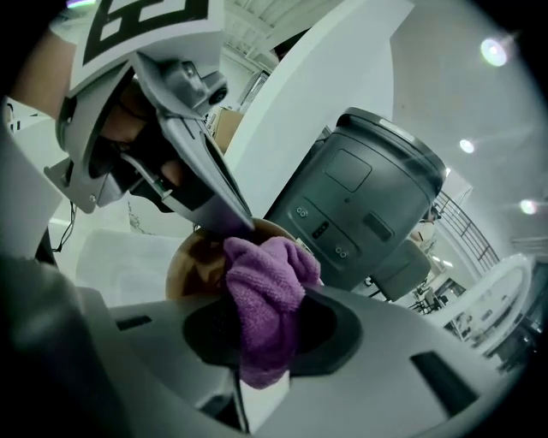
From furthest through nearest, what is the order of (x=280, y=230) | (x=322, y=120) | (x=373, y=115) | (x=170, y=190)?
1. (x=322, y=120)
2. (x=373, y=115)
3. (x=280, y=230)
4. (x=170, y=190)

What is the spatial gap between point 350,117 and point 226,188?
0.586 m

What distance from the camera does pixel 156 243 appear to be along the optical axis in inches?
6.41

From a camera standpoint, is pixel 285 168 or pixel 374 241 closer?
pixel 374 241

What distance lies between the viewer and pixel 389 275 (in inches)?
27.13

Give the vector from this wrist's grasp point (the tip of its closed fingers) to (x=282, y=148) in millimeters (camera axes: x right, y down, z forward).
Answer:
(35, -297, 325)

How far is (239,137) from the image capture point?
42.9cm

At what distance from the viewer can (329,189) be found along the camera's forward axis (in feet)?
1.555

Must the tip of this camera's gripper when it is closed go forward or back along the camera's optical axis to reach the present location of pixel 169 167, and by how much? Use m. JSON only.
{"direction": "back", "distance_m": 0.055}

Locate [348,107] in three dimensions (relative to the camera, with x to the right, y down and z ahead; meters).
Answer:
(0.318, -0.471, 0.413)

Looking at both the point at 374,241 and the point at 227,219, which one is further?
the point at 374,241

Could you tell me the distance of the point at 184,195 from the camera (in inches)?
2.38

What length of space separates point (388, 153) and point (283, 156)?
383mm

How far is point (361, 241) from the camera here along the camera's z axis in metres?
0.405

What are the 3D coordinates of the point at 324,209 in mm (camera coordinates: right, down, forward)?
(197, -28, 484)

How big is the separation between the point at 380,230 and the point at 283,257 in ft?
1.485

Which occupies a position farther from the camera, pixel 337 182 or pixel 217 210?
pixel 337 182

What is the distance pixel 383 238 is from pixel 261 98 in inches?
25.62

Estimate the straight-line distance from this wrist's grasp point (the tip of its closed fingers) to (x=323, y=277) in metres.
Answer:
0.472

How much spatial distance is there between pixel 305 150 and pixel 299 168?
0.363 ft

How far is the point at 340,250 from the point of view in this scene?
44.7cm

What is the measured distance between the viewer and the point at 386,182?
0.350m

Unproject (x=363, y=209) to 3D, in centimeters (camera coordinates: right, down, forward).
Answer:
(31.1, -2.5, 40.0)

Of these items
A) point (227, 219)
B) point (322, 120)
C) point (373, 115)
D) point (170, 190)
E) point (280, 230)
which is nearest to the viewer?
point (170, 190)

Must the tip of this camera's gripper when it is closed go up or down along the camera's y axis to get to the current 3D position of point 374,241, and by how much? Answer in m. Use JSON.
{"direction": "down", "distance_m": 0.036}

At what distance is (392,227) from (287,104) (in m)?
0.530

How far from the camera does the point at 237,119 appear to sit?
1.106m
